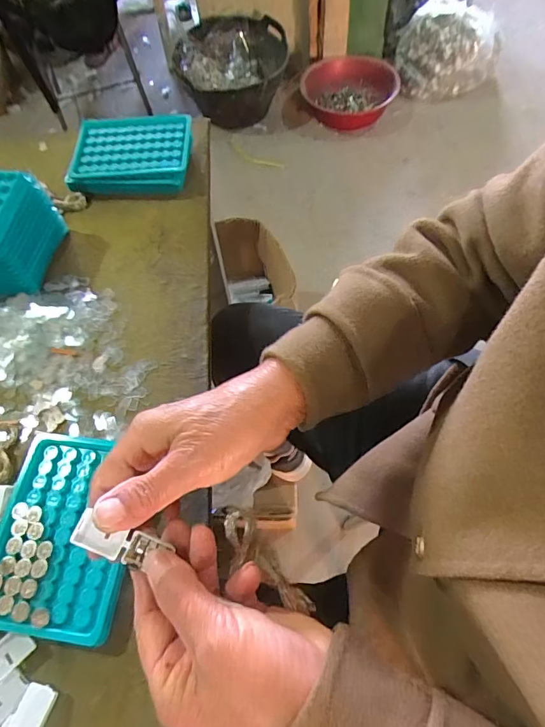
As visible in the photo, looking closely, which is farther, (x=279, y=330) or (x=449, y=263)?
(x=279, y=330)

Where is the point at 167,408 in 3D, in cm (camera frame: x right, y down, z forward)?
(-6.2, 2.7, 25.8)

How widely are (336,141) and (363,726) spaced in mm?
1729

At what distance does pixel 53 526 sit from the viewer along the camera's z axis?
308mm

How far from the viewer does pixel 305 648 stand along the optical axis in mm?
208

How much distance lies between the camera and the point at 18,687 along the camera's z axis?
272 mm

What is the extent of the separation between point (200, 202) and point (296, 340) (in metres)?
0.28

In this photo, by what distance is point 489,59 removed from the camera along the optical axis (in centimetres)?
159.5

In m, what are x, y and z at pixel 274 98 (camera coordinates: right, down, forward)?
(0.006, -1.035, 1.694)

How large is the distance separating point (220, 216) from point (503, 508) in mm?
1427

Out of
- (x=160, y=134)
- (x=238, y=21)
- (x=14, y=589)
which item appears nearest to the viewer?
(x=14, y=589)

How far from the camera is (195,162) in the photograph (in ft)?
1.66

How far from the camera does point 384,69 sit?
169.2cm

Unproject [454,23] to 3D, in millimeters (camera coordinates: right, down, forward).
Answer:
(621, -1160, 1482)

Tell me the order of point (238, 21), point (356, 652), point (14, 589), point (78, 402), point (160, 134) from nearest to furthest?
point (356, 652) → point (14, 589) → point (78, 402) → point (160, 134) → point (238, 21)

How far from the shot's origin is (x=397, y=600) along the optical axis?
345 millimetres

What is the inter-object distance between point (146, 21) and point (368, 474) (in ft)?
8.14

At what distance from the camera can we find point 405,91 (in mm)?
1657

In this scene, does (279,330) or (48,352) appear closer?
(48,352)

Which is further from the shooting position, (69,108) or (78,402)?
(69,108)

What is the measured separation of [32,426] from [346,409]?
0.843ft

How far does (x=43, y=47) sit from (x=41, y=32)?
0.226ft

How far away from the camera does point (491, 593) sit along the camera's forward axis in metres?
0.20
